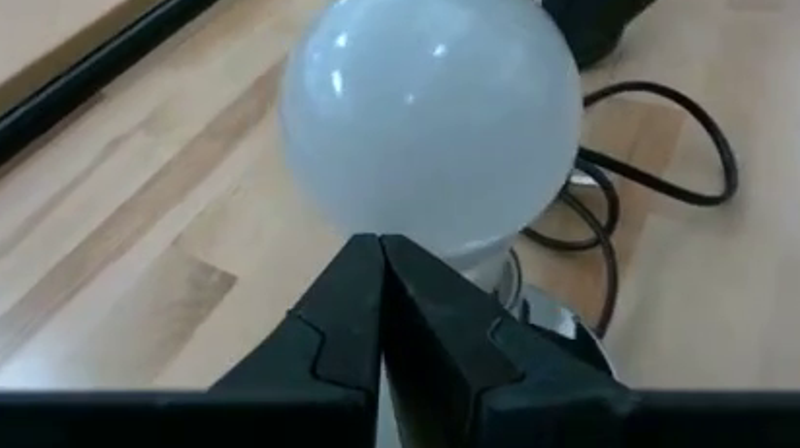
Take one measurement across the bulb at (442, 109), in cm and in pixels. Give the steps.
Actual size ~ 5.6 cm
Edge pixels: (287, 61), (576, 152)
Size in the image = sqrt((576 - 287)**2 + (152 - 61)**2) = 303 px
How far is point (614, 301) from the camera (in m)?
0.23
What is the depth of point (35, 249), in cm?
31.4
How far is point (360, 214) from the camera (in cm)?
11.2
